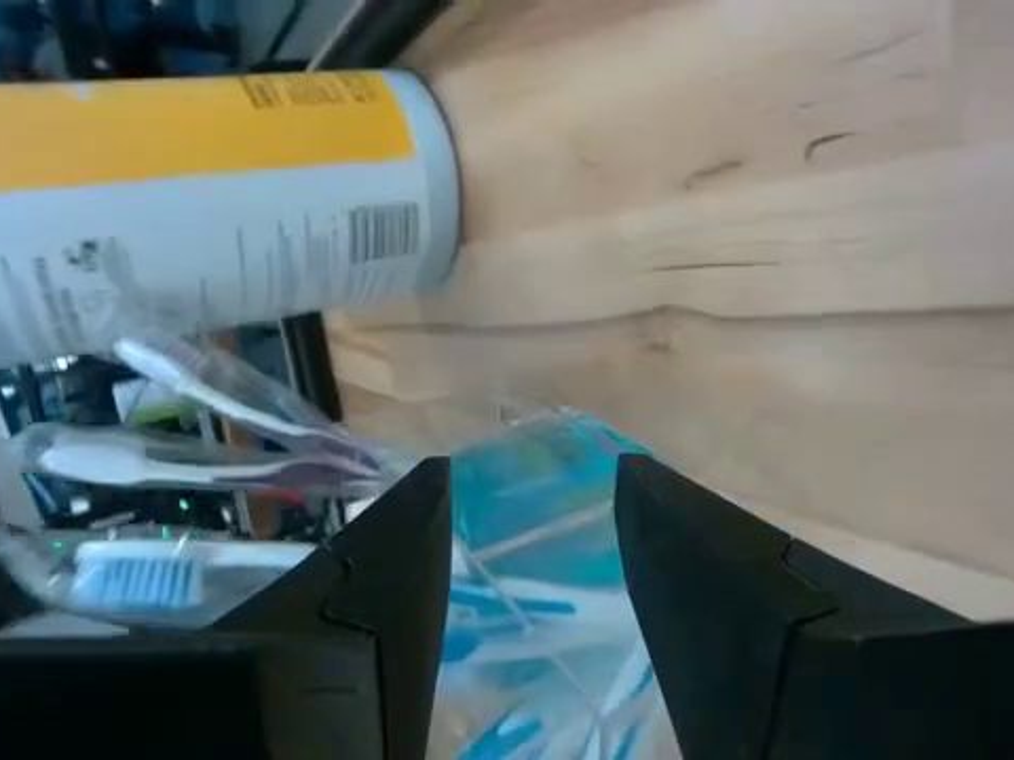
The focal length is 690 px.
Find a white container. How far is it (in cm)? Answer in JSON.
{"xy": [222, 201], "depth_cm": 26.0}
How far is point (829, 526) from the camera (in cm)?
17.4
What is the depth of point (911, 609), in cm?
6.3
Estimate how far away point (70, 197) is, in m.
0.238
